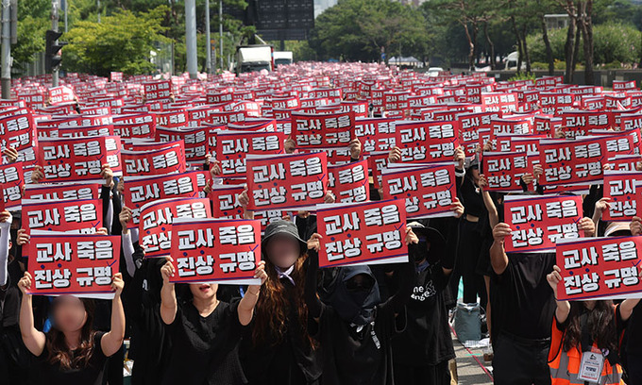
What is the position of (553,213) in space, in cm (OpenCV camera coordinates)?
(147, 13, 612)

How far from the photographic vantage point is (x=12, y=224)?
7.14 meters

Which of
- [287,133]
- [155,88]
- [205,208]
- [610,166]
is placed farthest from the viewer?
[155,88]

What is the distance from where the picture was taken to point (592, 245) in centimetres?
545

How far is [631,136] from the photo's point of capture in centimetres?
908

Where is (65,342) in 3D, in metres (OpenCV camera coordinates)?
(-1.40, 0.82, 5.31)

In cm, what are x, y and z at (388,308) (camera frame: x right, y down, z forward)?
(40, 69, 579)

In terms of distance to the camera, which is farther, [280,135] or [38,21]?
[38,21]

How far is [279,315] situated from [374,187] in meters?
3.64

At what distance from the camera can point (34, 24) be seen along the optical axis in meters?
40.5

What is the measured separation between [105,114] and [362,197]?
748 centimetres

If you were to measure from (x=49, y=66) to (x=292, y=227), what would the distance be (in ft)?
64.1

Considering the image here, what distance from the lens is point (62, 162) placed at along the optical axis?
902 cm

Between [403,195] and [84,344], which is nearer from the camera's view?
[84,344]

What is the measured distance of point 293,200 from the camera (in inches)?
287

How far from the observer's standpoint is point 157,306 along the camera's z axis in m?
5.81

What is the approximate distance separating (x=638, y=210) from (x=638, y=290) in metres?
1.52

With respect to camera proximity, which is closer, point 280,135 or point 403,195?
point 403,195

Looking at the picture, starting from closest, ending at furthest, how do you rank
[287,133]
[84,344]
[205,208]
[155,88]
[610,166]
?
[84,344] → [205,208] → [610,166] → [287,133] → [155,88]

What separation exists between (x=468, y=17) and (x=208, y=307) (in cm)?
6923

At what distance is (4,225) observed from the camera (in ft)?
21.4

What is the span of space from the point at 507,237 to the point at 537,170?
7.35 feet

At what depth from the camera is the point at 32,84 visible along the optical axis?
3384 cm
